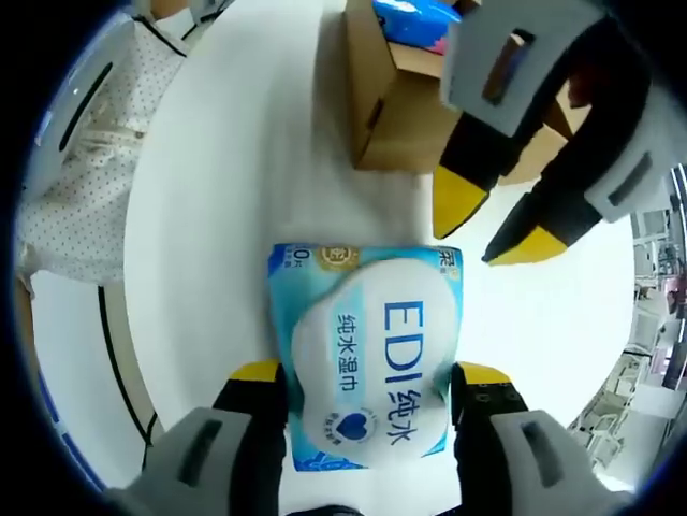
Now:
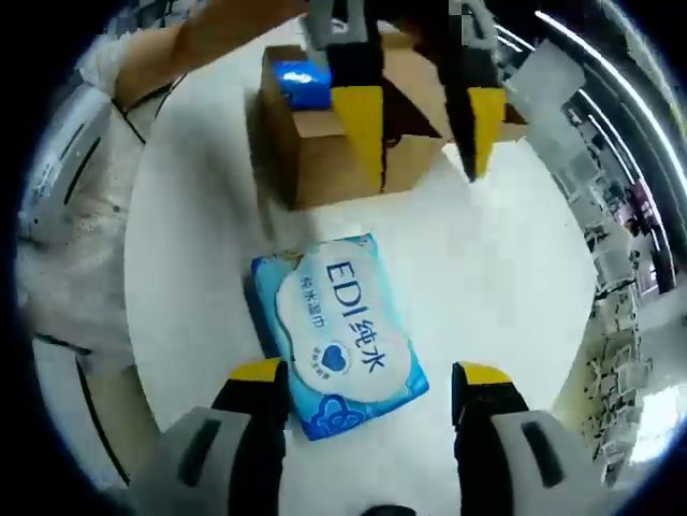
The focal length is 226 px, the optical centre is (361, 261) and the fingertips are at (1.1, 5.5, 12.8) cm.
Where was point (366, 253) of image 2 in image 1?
[446, 285]
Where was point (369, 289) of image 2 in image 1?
[433, 345]
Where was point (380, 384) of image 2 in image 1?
[398, 456]
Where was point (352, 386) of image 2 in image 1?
[364, 454]
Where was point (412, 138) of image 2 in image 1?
[550, 132]
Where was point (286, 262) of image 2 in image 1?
[322, 274]
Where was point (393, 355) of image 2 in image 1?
[425, 428]
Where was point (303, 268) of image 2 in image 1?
[349, 296]
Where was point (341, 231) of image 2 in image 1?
[418, 221]
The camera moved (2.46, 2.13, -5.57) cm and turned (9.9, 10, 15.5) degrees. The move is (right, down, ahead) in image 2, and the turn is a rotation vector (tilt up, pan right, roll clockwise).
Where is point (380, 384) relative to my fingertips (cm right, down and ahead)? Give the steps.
In image 1: (398, 456)
Lens distortion: too large to triangulate
Depth: about 14.1 cm
Right of the camera: about 1.3 cm
Down from the camera: about 8.7 cm
Offset = (right, down, depth) - fingertips = (1.3, 8.7, 14.1) - (1.1, 5.5, 12.8) = (0.2, 3.2, 1.3) cm
Between the fingers? no
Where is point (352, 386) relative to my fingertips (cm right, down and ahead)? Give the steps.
In image 1: (364, 454)
Lens distortion: too large to triangulate
Depth: about 13.5 cm
Right of the camera: about -0.6 cm
Down from the camera: about 8.4 cm
Offset = (right, down, depth) - fingertips = (-0.6, 8.4, 13.5) - (1.1, 5.5, 12.8) = (-1.7, 2.9, 0.7) cm
Between the fingers? no
